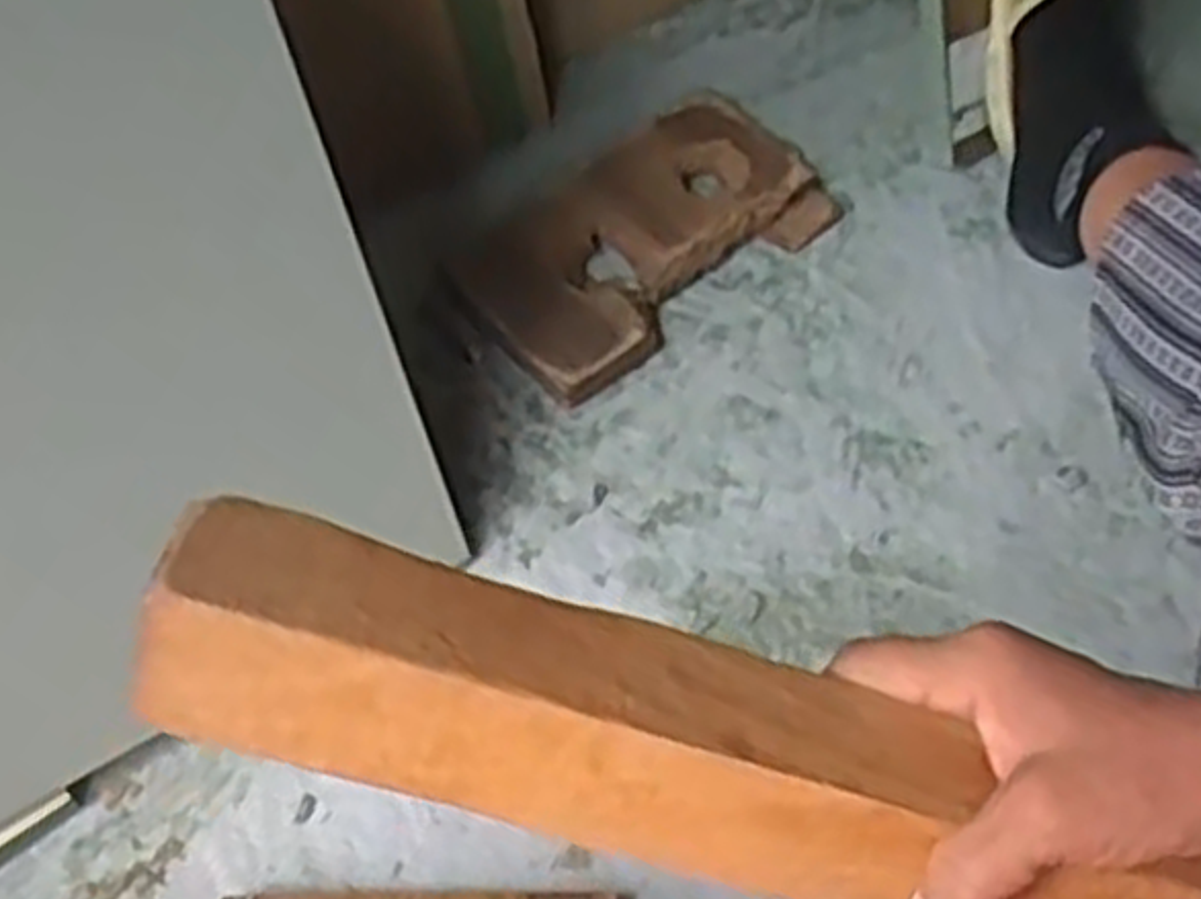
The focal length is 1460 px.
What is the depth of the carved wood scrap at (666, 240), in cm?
88.0
